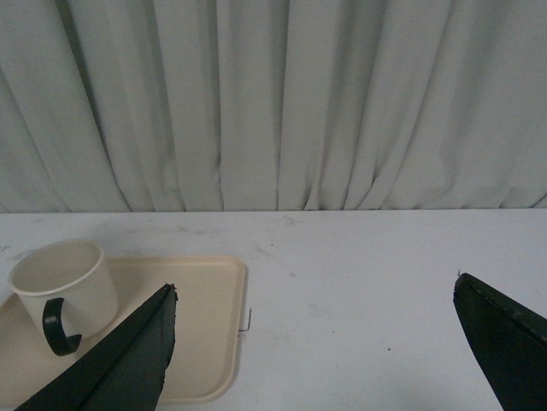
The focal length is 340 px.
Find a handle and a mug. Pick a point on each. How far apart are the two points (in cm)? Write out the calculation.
Handle: pixel (63, 344), depth ≈ 33.1 cm
Mug: pixel (69, 310), depth ≈ 35.6 cm
Difference across the image ≈ 2.8 cm
Depth difference = 35.6 - 33.1 = 2.5 cm
Distance = sqrt(difference across the image^2 + depth difference^2) = sqrt(2.8^2 + 2.5^2) = 3.8 cm
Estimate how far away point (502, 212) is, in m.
0.628
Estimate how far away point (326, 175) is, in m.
0.585
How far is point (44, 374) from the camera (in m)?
0.356
